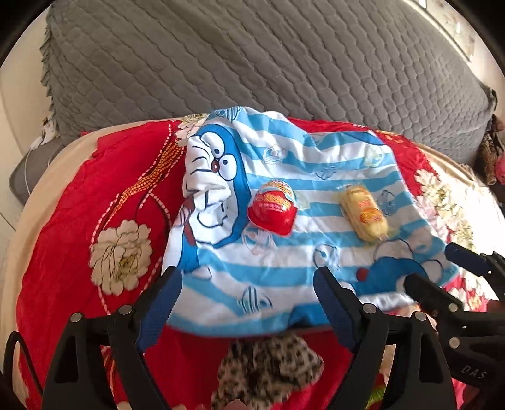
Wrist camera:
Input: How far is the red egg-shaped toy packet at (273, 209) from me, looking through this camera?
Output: 19.1 centimeters
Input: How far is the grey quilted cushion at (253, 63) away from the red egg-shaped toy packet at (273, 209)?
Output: 38.2 centimeters
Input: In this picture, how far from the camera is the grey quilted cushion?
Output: 34.9 centimeters
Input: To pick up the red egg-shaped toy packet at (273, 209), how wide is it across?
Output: 4.8 centimeters
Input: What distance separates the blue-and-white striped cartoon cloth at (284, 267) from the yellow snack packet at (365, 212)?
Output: 12.0 centimeters
